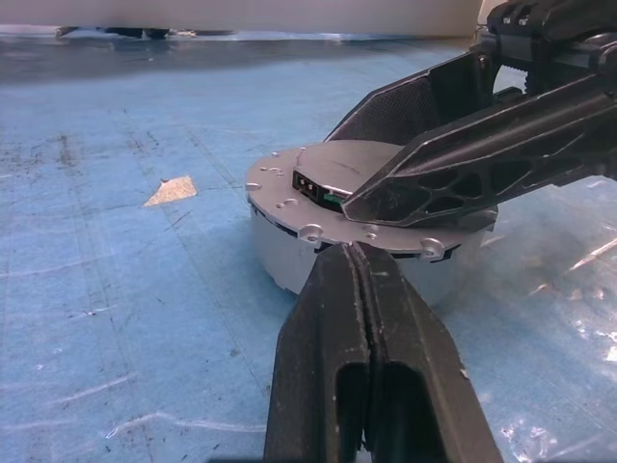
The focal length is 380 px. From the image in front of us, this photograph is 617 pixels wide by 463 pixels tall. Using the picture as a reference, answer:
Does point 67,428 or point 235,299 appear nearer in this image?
point 67,428

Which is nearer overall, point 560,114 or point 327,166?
point 560,114

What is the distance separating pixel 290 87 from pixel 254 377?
0.354 metres

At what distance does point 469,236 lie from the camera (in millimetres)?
116

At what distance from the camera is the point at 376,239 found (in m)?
0.112

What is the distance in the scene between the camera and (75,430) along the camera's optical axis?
100 mm

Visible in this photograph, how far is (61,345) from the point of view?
121 millimetres

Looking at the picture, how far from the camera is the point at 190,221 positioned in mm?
184

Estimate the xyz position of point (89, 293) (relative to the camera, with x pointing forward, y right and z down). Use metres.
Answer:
(0.141, -0.081, 0.021)

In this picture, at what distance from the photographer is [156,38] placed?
58.8 centimetres

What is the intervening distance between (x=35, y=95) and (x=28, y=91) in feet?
0.055

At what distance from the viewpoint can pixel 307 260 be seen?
0.121 m

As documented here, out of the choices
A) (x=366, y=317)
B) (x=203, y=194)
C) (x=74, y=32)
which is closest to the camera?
(x=366, y=317)

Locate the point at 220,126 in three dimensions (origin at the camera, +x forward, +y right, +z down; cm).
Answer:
(29.6, -6.8, -8.5)

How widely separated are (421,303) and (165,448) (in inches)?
2.98

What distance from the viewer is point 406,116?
0.158 metres

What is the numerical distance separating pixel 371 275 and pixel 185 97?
0.338 meters

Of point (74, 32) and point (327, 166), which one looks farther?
point (74, 32)

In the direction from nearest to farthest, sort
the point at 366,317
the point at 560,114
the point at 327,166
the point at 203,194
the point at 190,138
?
the point at 366,317 < the point at 560,114 < the point at 327,166 < the point at 203,194 < the point at 190,138

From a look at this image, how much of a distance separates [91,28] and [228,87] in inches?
12.04

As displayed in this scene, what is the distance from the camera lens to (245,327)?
0.131 metres

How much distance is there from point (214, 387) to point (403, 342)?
0.232 feet

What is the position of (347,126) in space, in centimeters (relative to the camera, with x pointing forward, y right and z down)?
(15.8, 1.6, -4.5)
